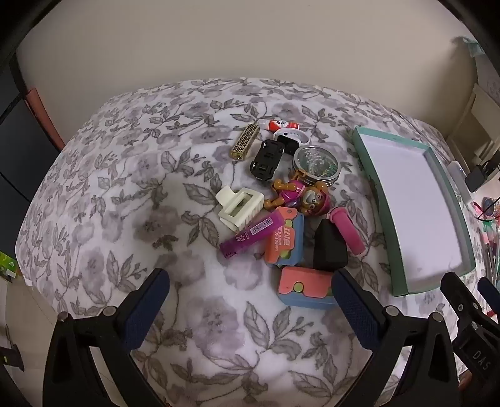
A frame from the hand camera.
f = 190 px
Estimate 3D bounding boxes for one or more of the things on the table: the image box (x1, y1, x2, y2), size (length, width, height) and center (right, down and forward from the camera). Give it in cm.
pink cylindrical object: [327, 207, 366, 255]; [5.7, 2.1, 5.0]; [10.3, 3.6, 19.6] cm

